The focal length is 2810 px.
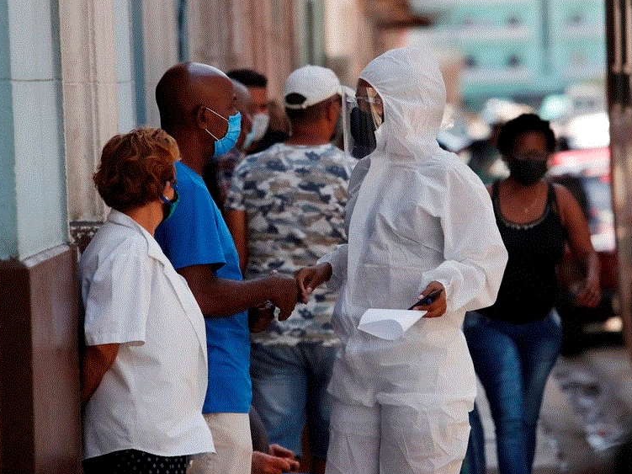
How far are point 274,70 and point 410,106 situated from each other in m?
22.9

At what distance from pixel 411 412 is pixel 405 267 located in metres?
0.46

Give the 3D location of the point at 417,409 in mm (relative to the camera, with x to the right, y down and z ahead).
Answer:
(295, 500, 8147)

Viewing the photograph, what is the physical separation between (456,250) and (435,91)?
2.09 feet

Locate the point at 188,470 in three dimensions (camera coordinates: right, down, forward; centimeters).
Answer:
(-37, 67, 811)

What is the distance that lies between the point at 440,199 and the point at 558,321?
4919 millimetres

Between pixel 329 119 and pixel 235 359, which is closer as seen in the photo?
pixel 235 359

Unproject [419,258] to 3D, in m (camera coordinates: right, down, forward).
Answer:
(0.31, 0.06, 8.36)

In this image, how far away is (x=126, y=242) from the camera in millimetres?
7380

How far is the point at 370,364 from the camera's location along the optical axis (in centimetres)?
834

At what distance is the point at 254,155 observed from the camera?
11.4 m

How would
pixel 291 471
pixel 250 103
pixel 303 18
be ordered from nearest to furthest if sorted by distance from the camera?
pixel 291 471 < pixel 250 103 < pixel 303 18

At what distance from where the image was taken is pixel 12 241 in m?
7.19

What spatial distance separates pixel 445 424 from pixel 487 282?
1.43 feet

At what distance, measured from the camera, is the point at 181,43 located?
1796 cm

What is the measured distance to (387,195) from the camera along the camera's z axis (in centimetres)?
852

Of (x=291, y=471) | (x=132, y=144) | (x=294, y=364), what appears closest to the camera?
(x=132, y=144)

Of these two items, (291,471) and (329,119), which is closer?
(291,471)

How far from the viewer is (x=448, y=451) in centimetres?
826

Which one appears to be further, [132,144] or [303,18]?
[303,18]

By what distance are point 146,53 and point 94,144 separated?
502 centimetres

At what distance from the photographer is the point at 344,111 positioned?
9102 millimetres

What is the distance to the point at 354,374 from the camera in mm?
8429
